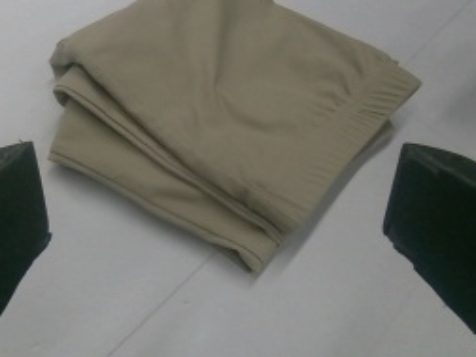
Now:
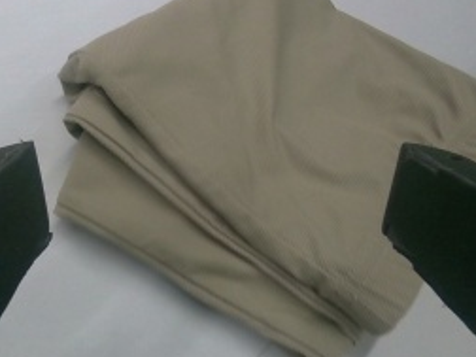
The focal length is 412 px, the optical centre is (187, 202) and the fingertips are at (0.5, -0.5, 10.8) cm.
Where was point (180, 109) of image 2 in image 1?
[141, 78]
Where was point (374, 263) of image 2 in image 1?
[286, 179]
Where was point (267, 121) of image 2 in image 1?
[210, 86]
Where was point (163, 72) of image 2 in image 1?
[128, 52]
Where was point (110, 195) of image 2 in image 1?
[89, 142]
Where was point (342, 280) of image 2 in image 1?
[261, 192]
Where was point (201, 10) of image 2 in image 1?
[159, 6]
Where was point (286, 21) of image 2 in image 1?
[229, 12]
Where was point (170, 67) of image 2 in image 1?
[134, 48]
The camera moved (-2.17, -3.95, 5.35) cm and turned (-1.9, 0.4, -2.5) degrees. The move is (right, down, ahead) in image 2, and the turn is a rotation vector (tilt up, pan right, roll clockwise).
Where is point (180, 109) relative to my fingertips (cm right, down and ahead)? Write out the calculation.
In image 1: (141, 78)
Lens distortion: small
Corrected for the turn = (141, 78) rotated by (1.9, -0.4, 2.5) degrees = (143, 61)
Shift in y = 61 - 109 = -48 px
Pixels from centre = 61 - 202 = -141 px
Depth = (focal length * move down - pixels from centre * move ahead) / shift = (412 * (-3.95) - (-141) * 5.35) / (-48) = (-1627.4 - (-754.35)) / (-48) = -873.05 / (-48) = 18.2 cm
Right of the camera = (x - centre x) * depth / focal length = (180 - 187) * 18.2 / 412 = -0.3 cm
Down from the camera = (y - centre y) * depth / focal length = (109 - 202) * 18.2 / 412 = -4.1 cm
Offset = (right, down, depth) - fingertips = (-0.3, -4.1, 18.2) - (0.5, -0.5, 10.8) = (-0.8, -3.6, 7.4) cm
Would closing now pinch that exact spot? no
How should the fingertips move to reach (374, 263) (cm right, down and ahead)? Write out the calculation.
In image 1: (286, 179)
Lens distortion: small
Corrected for the turn = (286, 179) rotated by (1.9, -0.4, 2.5) degrees = (284, 170)
Shift in y = 170 - 263 = -93 px
Pixels from centre = 170 - 202 = -32 px
Depth = (focal length * move down - pixels from centre * move ahead) / shift = (412 * (-3.95) - (-32) * 5.35) / (-93) = (-1627.4 - (-171.2)) / (-93) = -1456.2 / (-93) = 15.7 cm
Right of the camera = (x - centre x) * depth / focal length = (374 - 187) * 15.7 / 412 = 7.1 cm
Down from the camera = (y - centre y) * depth / focal length = (263 - 202) * 15.7 / 412 = 2.3 cm
Offset = (right, down, depth) - fingertips = (7.1, 2.3, 15.7) - (0.5, -0.5, 10.8) = (6.6, 2.8, 4.9) cm
Would closing now pinch that exact spot? no
